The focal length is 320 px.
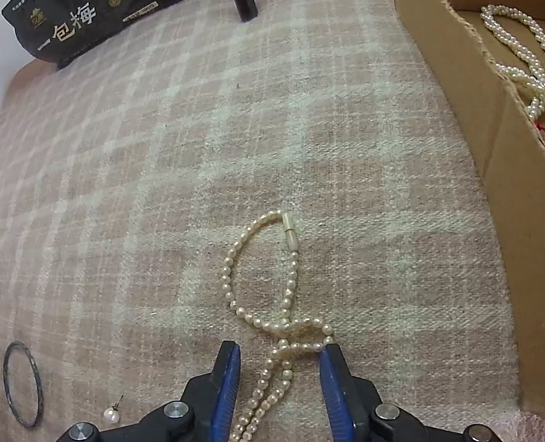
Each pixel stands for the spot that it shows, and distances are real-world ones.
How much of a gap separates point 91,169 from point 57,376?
5.86 inches

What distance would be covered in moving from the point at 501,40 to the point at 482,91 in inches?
4.31

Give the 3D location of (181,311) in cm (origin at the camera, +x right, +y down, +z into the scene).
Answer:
(-4.3, 4.2, 14.2)

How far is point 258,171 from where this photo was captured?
159 millimetres

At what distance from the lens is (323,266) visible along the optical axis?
0.130 m

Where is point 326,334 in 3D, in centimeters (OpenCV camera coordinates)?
(2.1, 4.5, 11.9)

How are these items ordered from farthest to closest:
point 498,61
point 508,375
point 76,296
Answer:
point 76,296
point 498,61
point 508,375

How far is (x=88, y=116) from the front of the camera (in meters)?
0.246

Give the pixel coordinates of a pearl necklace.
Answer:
[525,58]

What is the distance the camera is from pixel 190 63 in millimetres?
222

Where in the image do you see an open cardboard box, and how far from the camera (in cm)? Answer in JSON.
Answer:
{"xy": [494, 125], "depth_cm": 8.9}

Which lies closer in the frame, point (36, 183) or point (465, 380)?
point (465, 380)

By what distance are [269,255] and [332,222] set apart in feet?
0.101

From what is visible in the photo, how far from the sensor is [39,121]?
0.967 feet

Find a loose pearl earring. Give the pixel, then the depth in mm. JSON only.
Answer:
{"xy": [112, 414], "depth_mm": 129}

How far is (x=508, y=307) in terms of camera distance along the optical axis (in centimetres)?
9.9

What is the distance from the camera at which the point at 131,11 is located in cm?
29.1

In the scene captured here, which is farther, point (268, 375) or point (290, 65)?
point (290, 65)

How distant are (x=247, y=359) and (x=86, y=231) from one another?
14.0cm

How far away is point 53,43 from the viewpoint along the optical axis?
0.304 metres
